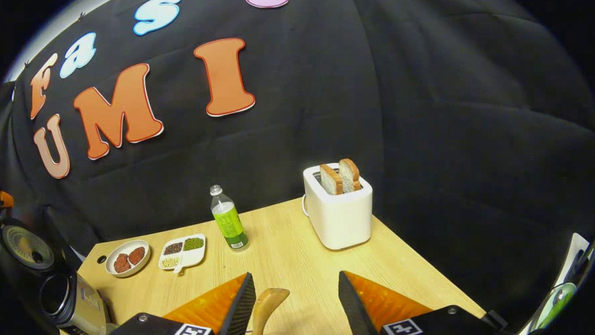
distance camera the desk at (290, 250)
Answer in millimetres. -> 519 millimeters
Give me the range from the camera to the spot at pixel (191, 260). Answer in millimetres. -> 499 millimeters
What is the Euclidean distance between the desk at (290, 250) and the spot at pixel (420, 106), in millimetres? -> 698 millimeters
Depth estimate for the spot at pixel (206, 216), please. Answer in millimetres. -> 771 millimeters
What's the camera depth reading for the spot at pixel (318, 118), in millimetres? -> 772 millimeters
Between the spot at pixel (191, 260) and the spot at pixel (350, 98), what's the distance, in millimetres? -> 840 millimeters
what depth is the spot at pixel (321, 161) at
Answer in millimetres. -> 829 millimeters
